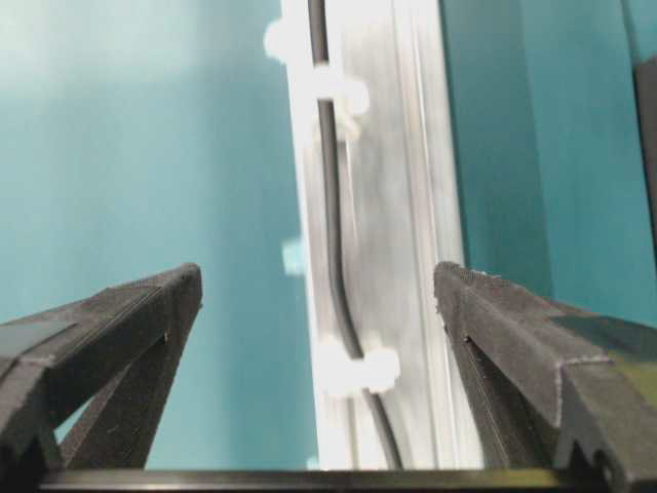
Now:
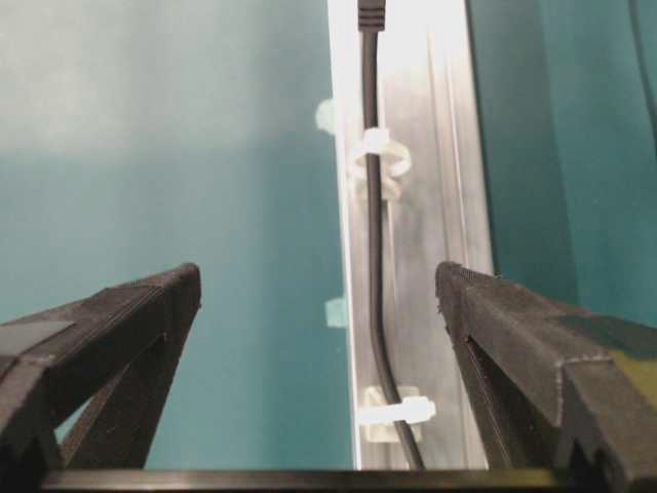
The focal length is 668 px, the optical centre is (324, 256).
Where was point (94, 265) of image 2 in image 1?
[27, 216]
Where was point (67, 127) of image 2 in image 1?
out of view
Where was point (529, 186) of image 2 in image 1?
[497, 114]
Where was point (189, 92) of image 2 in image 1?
[119, 15]
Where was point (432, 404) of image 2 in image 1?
[396, 359]
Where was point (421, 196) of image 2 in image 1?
[381, 132]
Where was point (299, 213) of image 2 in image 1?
[249, 151]
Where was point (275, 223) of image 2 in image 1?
[224, 163]
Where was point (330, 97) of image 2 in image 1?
[279, 15]
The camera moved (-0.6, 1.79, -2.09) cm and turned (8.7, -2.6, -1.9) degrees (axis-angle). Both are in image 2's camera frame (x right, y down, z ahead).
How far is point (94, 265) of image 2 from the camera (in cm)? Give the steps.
Match in image 1: (27, 216)
Lens distortion: small
With the camera's turn undone = (27, 216) rotated by (-8.7, 2.6, 1.9) degrees = (62, 308)
Parallax in y = 308 - 265 = 43 px
Pixels from centre = 308 - 256 = 52 px
Depth = (focal length * move down - pixels from centre * move ahead) / parallax = (668 * 1.79 - 52 * (-2.09)) / 43 = (1195.72 - (-108.68)) / 43 = 1304.4 / 43 = 30.3 cm
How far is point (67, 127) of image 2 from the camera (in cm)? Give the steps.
Match in image 1: out of view, so can't triangulate
Depth ≈ 31.2 cm
